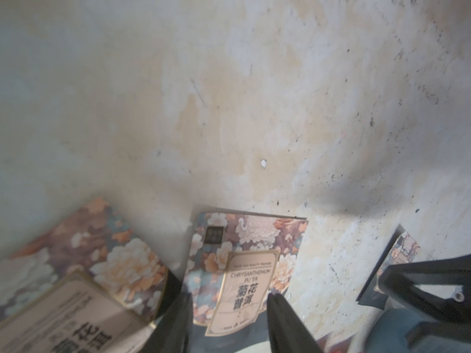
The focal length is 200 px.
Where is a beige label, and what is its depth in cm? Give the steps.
Location: (250, 271)
Edge pixels: (230, 333), (255, 252)
Apparent size = sqrt((255 - 230)^2 + (333 - 252)^2) = 85 px
Actual size ≈ 5.3 cm
Distance from the camera = focal length * actual size / apparent size = 200 * 5.3 / 85 = 12.5 cm
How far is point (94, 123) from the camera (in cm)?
6.3
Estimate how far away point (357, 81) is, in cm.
11.3
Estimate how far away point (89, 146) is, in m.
0.064
